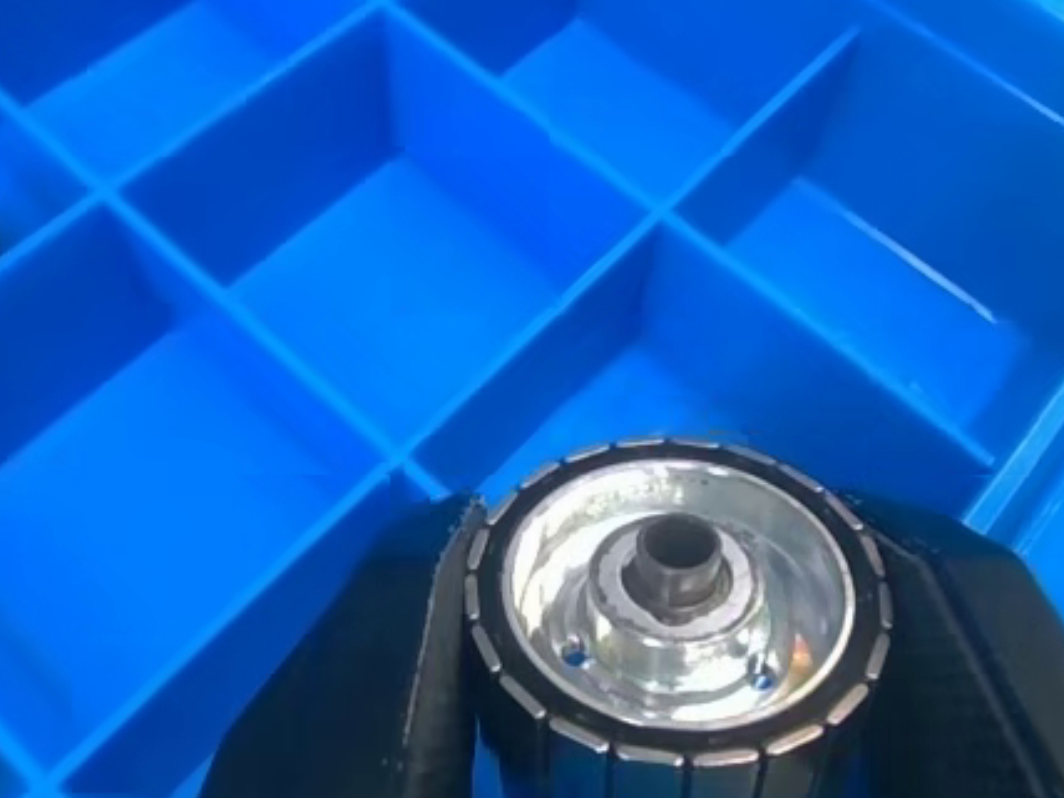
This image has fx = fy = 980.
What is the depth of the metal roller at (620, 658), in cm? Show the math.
Actual span ≈ 3.4 cm
Endpoints: (473, 651), (877, 672)
Span in pixels = √((877 - 473)² + (672 - 651)²) = 405 px
Distance = focal length × actual span / span in pixels = 980 × 3.4 / 405 = 8.2 cm
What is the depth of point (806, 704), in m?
0.08
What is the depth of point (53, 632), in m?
0.13
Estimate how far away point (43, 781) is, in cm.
9.9
